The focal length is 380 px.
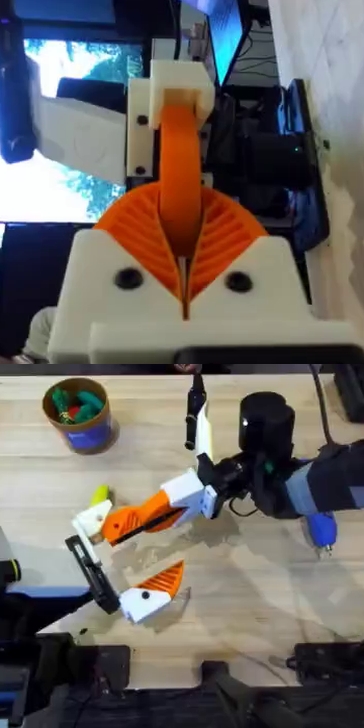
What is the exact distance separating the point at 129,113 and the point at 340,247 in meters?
0.23

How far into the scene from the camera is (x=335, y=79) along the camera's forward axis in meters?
0.38

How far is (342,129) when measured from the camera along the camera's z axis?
36.0 centimetres

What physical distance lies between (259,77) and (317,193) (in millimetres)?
2473

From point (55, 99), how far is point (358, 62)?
0.26m

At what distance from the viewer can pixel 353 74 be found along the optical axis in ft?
1.13

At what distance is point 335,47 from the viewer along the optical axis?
38.1 centimetres

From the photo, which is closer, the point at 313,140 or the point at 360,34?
the point at 360,34

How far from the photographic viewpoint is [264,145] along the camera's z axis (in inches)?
16.40

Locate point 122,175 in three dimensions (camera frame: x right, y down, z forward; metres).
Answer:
(-0.048, -0.005, 0.302)

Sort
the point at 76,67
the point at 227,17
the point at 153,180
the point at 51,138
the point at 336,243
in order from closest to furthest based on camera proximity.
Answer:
the point at 153,180 < the point at 51,138 < the point at 336,243 < the point at 227,17 < the point at 76,67

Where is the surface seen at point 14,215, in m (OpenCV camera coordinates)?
(-1.040, 0.209, 2.345)

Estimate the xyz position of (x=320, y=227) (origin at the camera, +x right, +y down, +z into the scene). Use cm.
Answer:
(13.9, 4.5, 38.2)

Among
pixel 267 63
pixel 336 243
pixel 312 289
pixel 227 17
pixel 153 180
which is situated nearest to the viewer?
pixel 153 180

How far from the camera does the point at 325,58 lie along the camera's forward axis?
40.5 cm

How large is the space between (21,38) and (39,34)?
10.686ft

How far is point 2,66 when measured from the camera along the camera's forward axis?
0.960ft

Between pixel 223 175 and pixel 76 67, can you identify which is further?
pixel 76 67

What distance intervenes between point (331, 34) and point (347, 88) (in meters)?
0.08

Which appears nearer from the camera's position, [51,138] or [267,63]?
[51,138]

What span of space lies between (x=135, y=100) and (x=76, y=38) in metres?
3.25

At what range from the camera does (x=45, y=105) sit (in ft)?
1.02

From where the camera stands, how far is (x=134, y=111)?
265 millimetres
